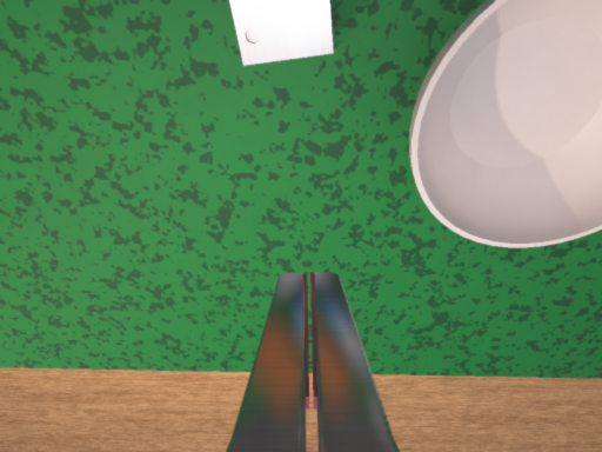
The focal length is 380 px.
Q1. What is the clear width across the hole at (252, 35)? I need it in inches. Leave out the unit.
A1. 0.4

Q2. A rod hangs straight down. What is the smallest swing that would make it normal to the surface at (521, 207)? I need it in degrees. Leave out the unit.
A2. 53

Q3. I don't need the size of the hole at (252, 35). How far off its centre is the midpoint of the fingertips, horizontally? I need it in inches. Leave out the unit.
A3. 1.8

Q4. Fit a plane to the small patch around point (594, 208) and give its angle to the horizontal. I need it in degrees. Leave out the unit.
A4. 74

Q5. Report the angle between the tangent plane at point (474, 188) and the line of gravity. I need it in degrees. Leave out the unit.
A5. 47

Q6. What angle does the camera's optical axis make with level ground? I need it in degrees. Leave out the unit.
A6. 54

